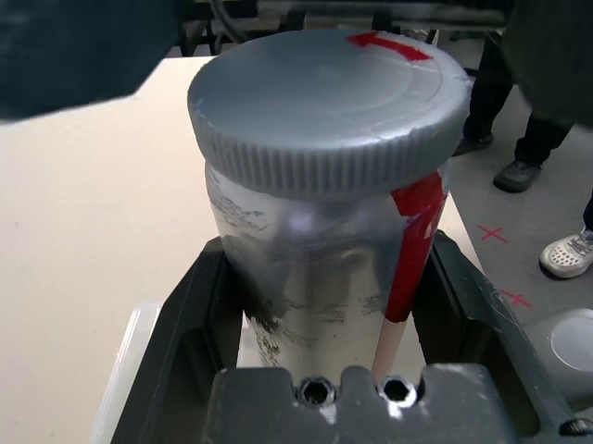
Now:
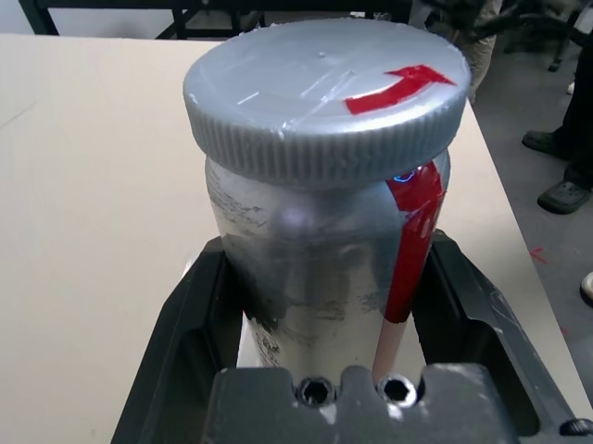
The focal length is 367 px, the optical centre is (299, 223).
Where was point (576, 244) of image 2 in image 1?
[532, 220]
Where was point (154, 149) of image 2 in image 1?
[100, 176]
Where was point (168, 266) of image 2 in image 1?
[123, 303]
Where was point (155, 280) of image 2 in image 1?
[110, 320]
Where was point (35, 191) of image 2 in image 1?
out of view
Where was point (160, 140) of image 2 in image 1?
[106, 166]
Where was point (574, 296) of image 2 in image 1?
[535, 271]
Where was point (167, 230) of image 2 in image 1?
[119, 264]
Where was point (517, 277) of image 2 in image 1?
hidden
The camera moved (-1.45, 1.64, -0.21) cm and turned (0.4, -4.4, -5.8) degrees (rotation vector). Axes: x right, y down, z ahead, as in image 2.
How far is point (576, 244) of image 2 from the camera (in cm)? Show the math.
Match in image 1: (532, 220)
Lens distortion: small
Without the rotation = (532, 220) rotated by (-0.4, 4.4, 5.8) degrees = (573, 249)
Parallax in y = 249 - 244 = 5 px, too small to triangulate
Estimated depth ≈ 123.1 cm
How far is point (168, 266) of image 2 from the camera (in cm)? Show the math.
Match in image 1: (123, 303)
Lens distortion: small
Without the rotation = (123, 303) rotated by (-0.4, 4.4, 5.8) degrees = (149, 287)
Parallax in y = 287 - 266 = 21 px
Pixels from centre = 287 - 223 = 64 px
Depth = (focal length × move down - pixels from centre × move ahead) / parallax = (367 × 1.64 - 64 × (-0.21)) / 21 = (601.88 - (-13.44)) / 21 = 615.32 / 21 = 29.3 cm
